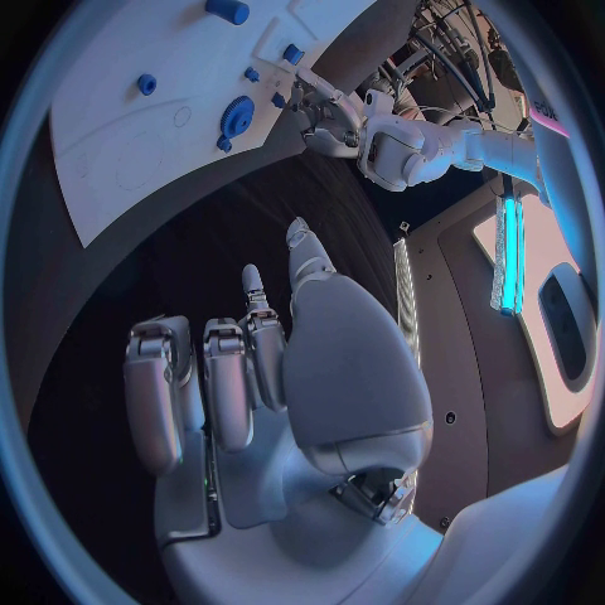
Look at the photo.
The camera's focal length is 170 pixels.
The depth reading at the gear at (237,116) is 7.4 inches.
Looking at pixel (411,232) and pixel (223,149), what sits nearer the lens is pixel (223,149).
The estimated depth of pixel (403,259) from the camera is 84.5 inches.
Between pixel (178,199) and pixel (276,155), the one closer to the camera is pixel (178,199).
